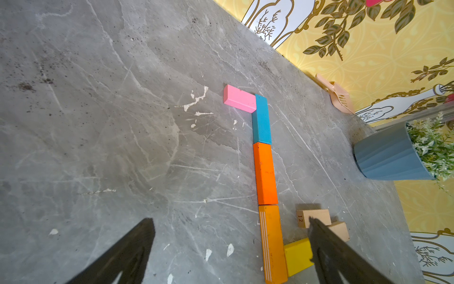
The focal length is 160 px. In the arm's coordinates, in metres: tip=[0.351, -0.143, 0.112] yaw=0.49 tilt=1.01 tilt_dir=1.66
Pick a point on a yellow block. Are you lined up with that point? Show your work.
Yellow block: pixel (298, 250)
Going straight down, the gripper lands at: (179, 221)
Error right in the image ≈ 0.175 m
Error up in the image ≈ -0.039 m
Image right, in the arm's axes = (cos(yaw), sin(yaw)) = (cos(0.49), sin(0.49)) = (0.882, 0.471)
Image up, in the arm's axes = (-sin(yaw), cos(yaw)) = (-0.471, 0.882)
Move = error right × image right + error up × image up = 0.175 × (0.882, 0.471) + (-0.039) × (-0.471, 0.882) = (0.173, 0.048) m
Target = tip + move = (0.351, -0.143) + (0.173, 0.048) = (0.524, -0.095) m
Distance to move = √(0.173² + 0.048²) = 0.180 m
Lined up (within 0.02 m)? 0.180 ≥ 0.02, so no
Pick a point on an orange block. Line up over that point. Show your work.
Orange block: pixel (265, 179)
Going straight down, the gripper lands at: (179, 221)
Error right in the image ≈ 0.122 m
Error up in the image ≈ 0.052 m
Image right, in the arm's axes = (cos(yaw), sin(yaw)) = (cos(0.49), sin(0.49)) = (0.882, 0.471)
Image up, in the arm's axes = (-sin(yaw), cos(yaw)) = (-0.471, 0.882)
Move = error right × image right + error up × image up = 0.122 × (0.882, 0.471) + 0.052 × (-0.471, 0.882) = (0.083, 0.103) m
Target = tip + move = (0.351, -0.143) + (0.083, 0.103) = (0.434, -0.040) m
Distance to move = √(0.083² + 0.103²) = 0.132 m
Lined up already (within 0.02 m)? 0.132 ≥ 0.02, so no
